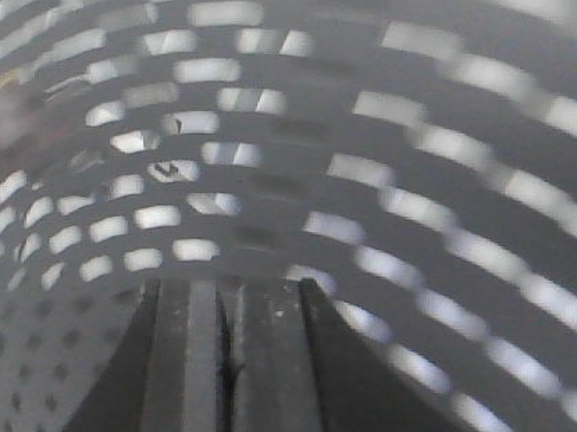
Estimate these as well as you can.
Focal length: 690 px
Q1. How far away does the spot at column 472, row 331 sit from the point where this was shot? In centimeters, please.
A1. 15.9 centimeters.

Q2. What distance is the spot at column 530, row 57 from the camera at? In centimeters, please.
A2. 14.2 centimeters.

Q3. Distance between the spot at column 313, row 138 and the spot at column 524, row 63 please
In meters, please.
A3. 0.051 meters.

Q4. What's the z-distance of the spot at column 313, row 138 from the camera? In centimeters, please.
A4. 16.9 centimeters.

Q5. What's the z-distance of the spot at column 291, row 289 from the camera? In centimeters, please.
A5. 10.3 centimeters.

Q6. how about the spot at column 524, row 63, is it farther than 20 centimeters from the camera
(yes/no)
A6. No.

